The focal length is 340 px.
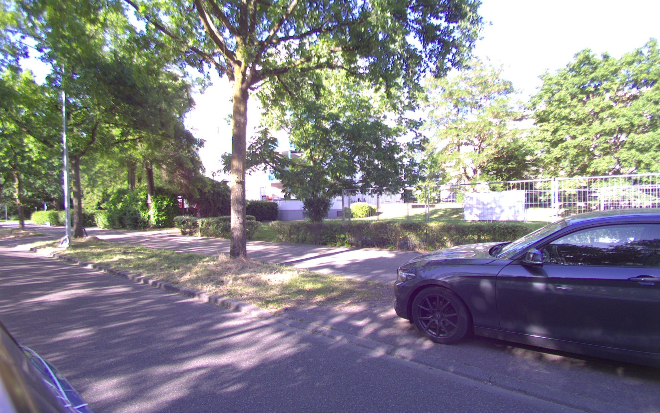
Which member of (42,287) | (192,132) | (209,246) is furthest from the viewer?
(192,132)

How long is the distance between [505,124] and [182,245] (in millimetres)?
21028

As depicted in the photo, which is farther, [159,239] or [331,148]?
[159,239]

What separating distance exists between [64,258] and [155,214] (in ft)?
38.5

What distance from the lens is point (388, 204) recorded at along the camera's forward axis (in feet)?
126

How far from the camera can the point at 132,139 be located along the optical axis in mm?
20893

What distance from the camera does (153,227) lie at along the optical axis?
911 inches

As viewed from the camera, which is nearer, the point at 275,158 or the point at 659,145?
the point at 275,158

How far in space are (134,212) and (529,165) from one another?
28.4m

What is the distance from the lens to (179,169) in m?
22.4

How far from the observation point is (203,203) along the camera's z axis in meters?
25.1

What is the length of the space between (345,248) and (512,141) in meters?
19.2

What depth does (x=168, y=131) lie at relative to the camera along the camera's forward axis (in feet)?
53.5

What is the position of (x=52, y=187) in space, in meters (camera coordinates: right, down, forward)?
(-47.61, -3.07, 59.90)

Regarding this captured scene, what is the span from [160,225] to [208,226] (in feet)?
23.3

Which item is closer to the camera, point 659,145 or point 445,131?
point 659,145

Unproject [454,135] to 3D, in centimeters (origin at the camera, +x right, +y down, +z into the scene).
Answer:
(920, -478, 2424)

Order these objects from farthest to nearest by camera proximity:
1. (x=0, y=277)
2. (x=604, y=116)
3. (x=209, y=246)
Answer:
(x=604, y=116) > (x=209, y=246) > (x=0, y=277)

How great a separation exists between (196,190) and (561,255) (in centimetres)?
2344

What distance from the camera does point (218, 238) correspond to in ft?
57.3

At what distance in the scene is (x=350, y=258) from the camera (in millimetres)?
9461

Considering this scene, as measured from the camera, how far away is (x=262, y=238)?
1614 cm

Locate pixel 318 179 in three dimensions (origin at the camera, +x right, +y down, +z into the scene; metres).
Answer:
(-0.26, -1.06, 14.71)
